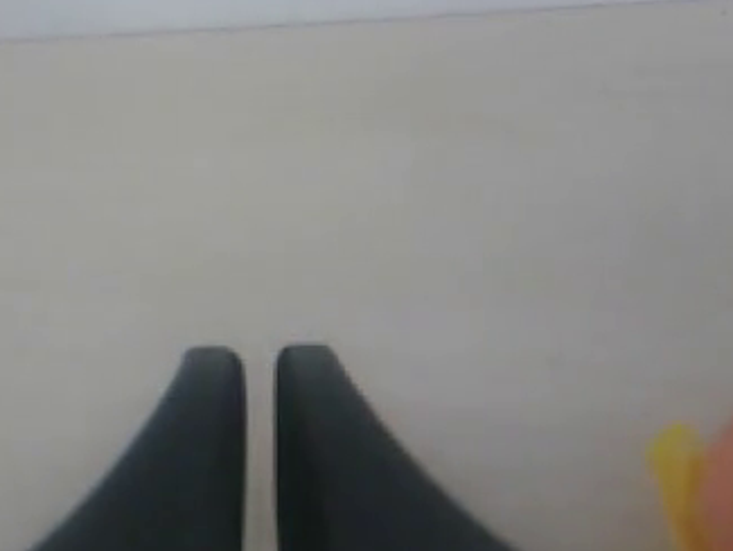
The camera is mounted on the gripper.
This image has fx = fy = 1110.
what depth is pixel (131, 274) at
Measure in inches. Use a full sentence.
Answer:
Pixel (131, 274) has a depth from the camera of 15.1 inches.
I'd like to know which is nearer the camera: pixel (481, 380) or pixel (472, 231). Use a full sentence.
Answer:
In this photo, of pixel (481, 380) and pixel (472, 231), the one closer to the camera is pixel (481, 380).
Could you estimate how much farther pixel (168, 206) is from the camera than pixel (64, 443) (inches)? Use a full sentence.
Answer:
Subtracting the depth of pixel (64, 443) from that of pixel (168, 206) gives 3.7 inches.
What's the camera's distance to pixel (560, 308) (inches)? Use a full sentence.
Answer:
In camera coordinates, pixel (560, 308) has a depth of 13.9 inches.
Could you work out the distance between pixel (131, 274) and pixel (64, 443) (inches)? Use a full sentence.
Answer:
Pixel (131, 274) and pixel (64, 443) are 3.1 inches apart.
